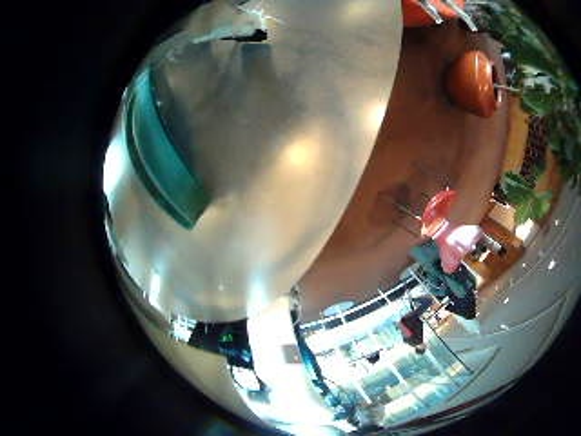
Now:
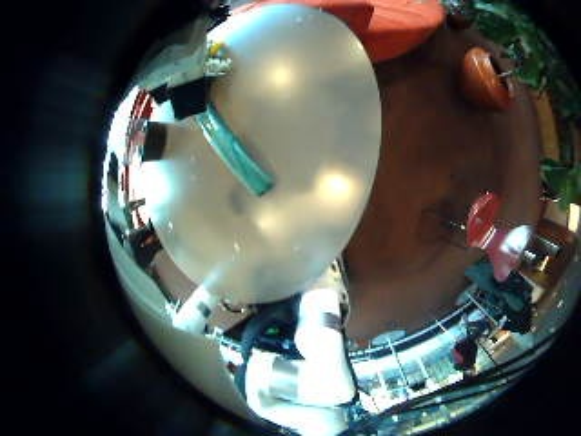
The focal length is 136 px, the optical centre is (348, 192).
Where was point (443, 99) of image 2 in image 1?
[428, 85]
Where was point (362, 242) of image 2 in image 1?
hidden
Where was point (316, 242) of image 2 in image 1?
[251, 288]
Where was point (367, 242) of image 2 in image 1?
hidden
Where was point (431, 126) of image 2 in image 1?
[407, 108]
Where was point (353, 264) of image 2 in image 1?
hidden
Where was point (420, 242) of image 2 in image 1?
[372, 223]
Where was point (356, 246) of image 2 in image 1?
hidden
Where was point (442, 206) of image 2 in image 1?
[398, 191]
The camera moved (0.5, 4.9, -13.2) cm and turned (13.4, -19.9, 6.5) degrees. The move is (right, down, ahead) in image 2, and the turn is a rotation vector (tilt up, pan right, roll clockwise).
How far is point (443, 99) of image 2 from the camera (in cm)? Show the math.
In image 1: (428, 85)
Lens distortion: too large to triangulate
Estimated depth ≈ 94.8 cm
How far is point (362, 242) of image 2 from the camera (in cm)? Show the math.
In image 1: hidden, so can't triangulate
Estimated depth ≈ 109.6 cm
